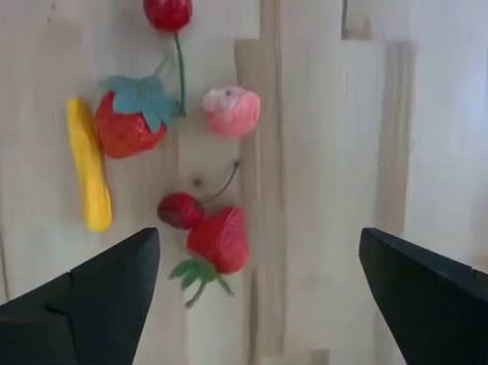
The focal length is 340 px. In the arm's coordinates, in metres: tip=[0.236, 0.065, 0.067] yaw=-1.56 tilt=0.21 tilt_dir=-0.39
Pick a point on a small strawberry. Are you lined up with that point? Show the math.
Small strawberry: at (217, 241)
Where the gripper would land: (245, 195)
Error right in the picture: about -0.016 m
Error up in the picture: about -0.018 m
Picture right, in the arm's axes = (cos(yaw), sin(yaw)) = (cos(-1.56), sin(-1.56)) = (0.011, -1.000)
Picture up, in the arm's axes = (-sin(yaw), cos(yaw)) = (1.000, 0.011)
Move = error right * picture right + error up * picture up = -0.016 * (0.011, -1.000) + (-0.018) * (1.000, 0.011) = (-0.018, 0.016) m
Target = tip + move = (0.236, 0.065) + (-0.018, 0.016) = (0.218, 0.081) m
Distance to move = sqrt((-0.018)^2 + 0.016^2) = 0.024 m
Lined up (within 0.02 m)? 0.024 >= 0.02, so no
